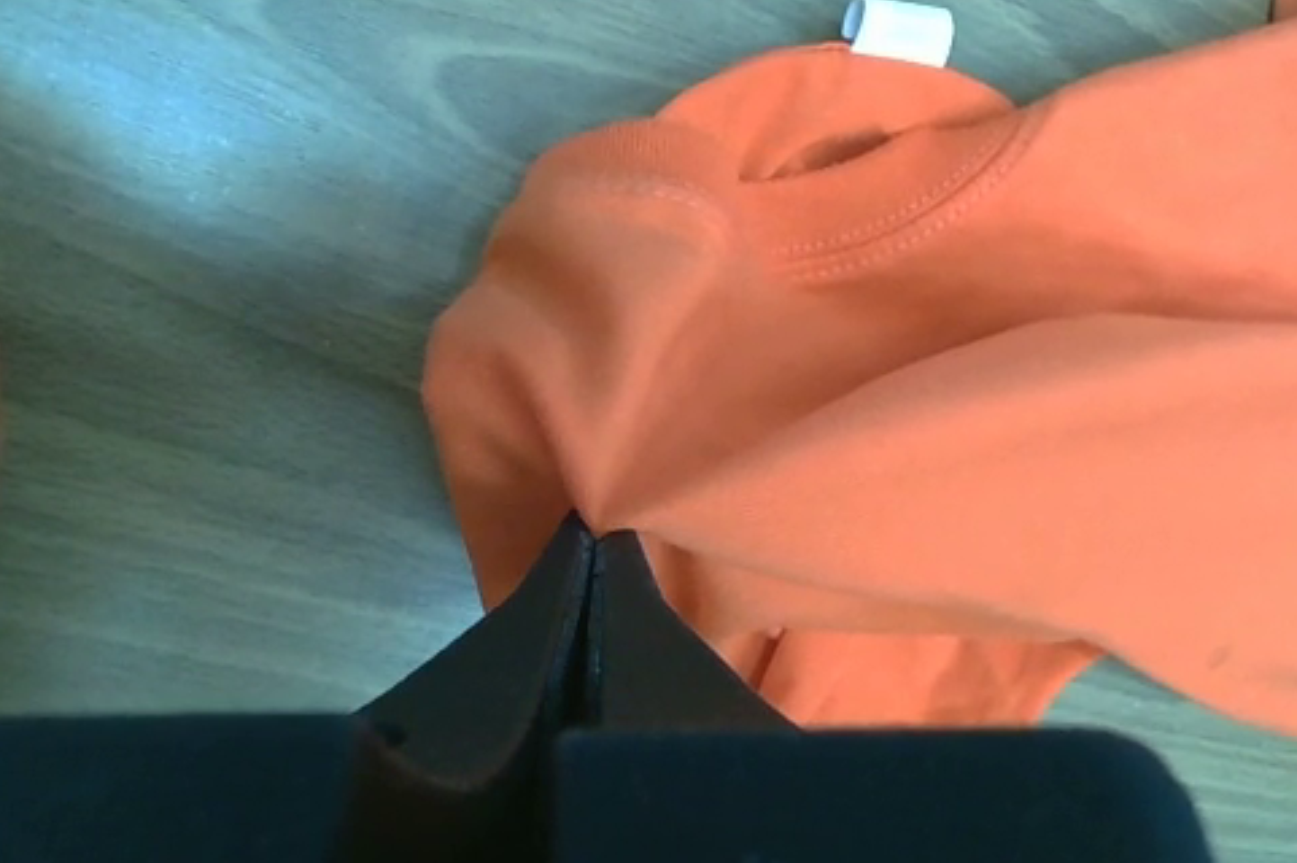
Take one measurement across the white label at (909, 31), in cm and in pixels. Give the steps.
Actual span ≈ 2.6 cm
Edges: (842, 20), (954, 39)
Apparent span = √((954 − 842)² + (39 − 20)²) = 114 px
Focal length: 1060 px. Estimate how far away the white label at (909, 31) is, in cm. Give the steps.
Distance = focal length × actual span ÷ apparent span = 1060 × 2.6 ÷ 114 = 24.2 cm
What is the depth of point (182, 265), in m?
0.21
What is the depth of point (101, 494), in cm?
20.9
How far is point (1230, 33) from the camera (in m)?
0.28
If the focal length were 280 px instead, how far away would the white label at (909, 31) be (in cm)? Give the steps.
Distance = focal length × actual span ÷ apparent span = 280 × 2.6 ÷ 114 = 6.4 cm
